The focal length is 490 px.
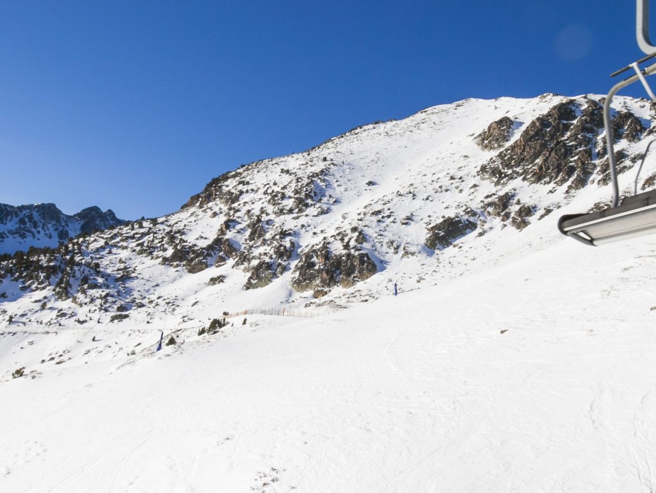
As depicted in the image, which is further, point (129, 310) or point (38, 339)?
point (129, 310)

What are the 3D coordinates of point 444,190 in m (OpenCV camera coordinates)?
(16.63, -7.94, 67.25)

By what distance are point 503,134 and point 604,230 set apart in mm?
76378

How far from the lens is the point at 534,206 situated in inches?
2094

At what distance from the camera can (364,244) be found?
58.5 meters

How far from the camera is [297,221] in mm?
72450

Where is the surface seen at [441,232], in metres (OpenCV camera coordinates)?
(13.60, -1.80, 57.05)

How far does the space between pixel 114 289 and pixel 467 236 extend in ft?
142

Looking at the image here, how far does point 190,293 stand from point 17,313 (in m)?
17.8

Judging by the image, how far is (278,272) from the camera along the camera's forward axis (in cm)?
6243

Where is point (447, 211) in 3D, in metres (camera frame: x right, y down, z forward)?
(15.43, -4.62, 61.34)

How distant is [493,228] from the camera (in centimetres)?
5468

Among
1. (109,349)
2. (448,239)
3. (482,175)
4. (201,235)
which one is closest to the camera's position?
(109,349)

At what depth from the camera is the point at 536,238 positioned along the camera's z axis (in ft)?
126

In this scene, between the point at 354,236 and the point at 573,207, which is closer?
the point at 573,207

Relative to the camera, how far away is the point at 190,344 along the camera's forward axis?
2367cm

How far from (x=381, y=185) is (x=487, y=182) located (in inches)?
752

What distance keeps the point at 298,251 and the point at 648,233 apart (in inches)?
2412

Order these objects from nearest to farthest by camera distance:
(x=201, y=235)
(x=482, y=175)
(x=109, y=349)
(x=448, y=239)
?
(x=109, y=349) < (x=448, y=239) < (x=482, y=175) < (x=201, y=235)

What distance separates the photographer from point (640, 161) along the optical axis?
4512 millimetres

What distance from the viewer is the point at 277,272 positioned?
6244cm

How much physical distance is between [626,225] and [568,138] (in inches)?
2554

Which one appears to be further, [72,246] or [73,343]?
[72,246]
